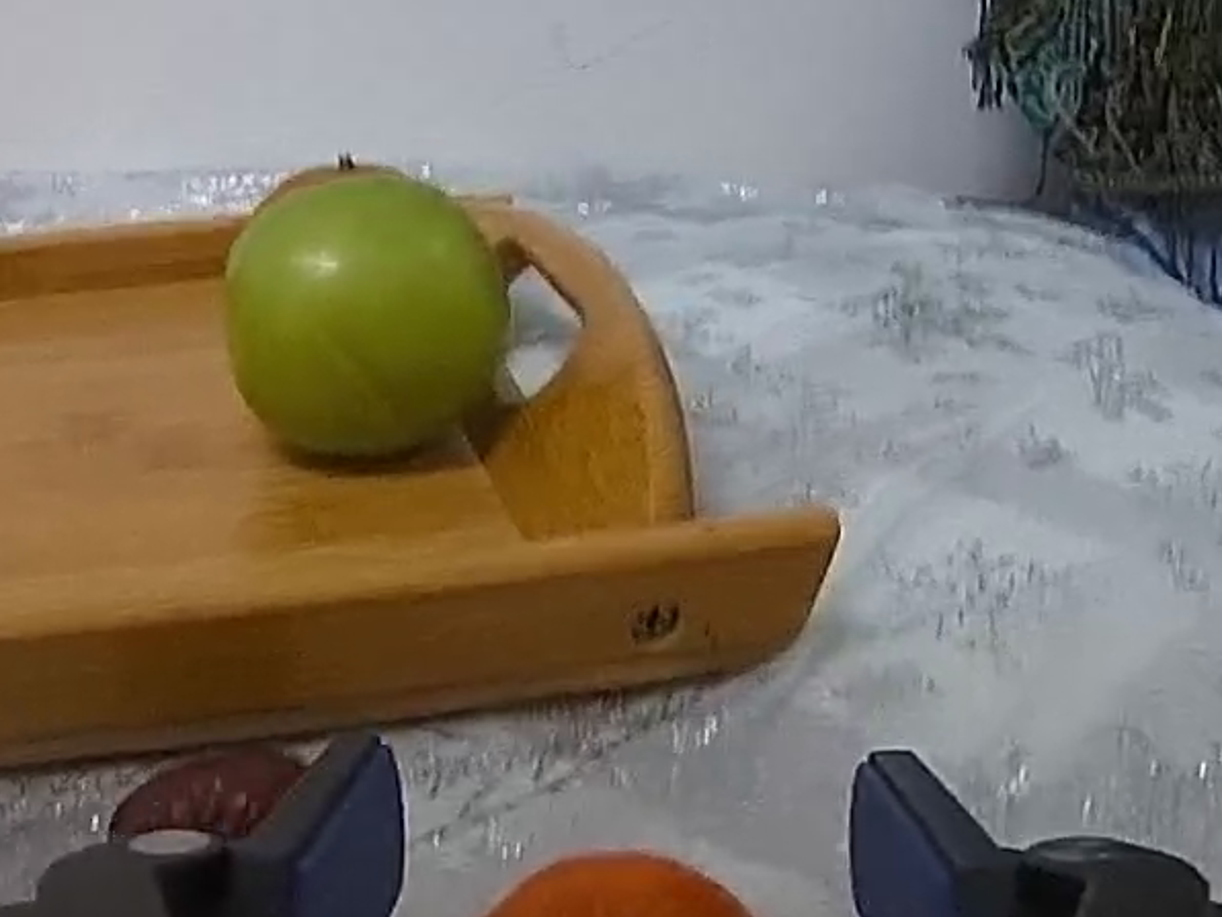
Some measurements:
Is the green apple less than 8.4 cm in width? Yes.
answer left or right: which way must the green apple move to be horizontally centred in the image? Right.
